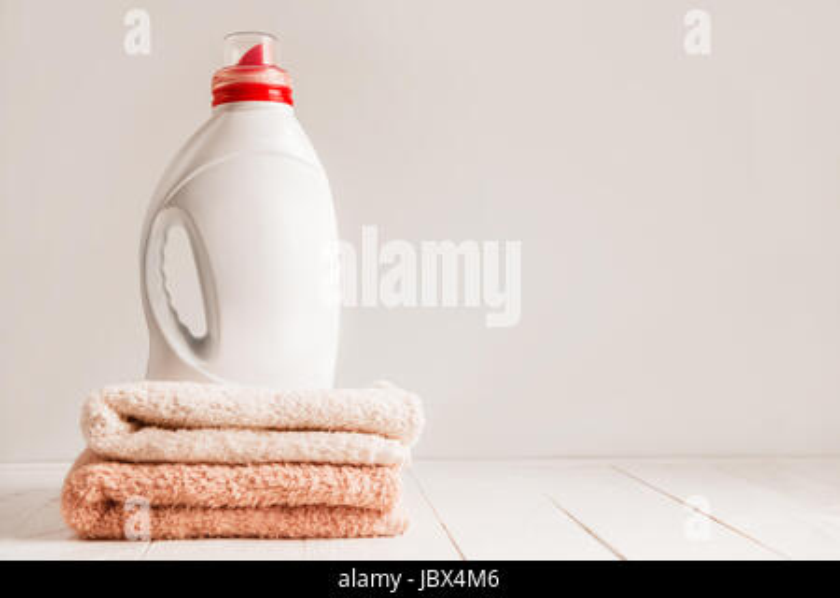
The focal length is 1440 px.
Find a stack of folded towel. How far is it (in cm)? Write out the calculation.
Location: (241, 460)
Endpoints: (73, 468), (409, 453)
Span in the image = sqrt((409 - 73)**2 + (468 - 453)**2) = 336 px
Actual span ~ 26.0 cm
Distance = focal length * actual span / span in the image = 1440 * 26.0 / 336 = 111.4 cm
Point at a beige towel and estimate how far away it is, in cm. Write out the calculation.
Location: (251, 423)
Endpoints: (83, 423), (422, 423)
Span in the image = 422 - 83 = 339 px
Actual span ~ 26.3 cm
Distance = focal length * actual span / span in the image = 1440 * 26.3 / 339 = 111.7 cm
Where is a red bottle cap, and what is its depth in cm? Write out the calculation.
Location: (251, 71)
Endpoints: (224, 51), (292, 101)
Span in the image = sqrt((292 - 224)**2 + (101 - 51)**2) = 84 px
Actual span ~ 7.4 cm
Distance = focal length * actual span / span in the image = 1440 * 7.4 / 84 = 126.9 cm
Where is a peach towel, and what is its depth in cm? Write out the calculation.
Location: (234, 499)
Endpoints: (62, 496), (398, 507)
Span in the image = sqrt((398 - 62)**2 + (507 - 496)**2) = 336 px
Actual span ~ 25.9 cm
Distance = focal length * actual span / span in the image = 1440 * 25.9 / 336 = 111.0 cm
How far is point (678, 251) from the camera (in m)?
1.531
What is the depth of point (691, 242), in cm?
153.4
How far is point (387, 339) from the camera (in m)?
1.493
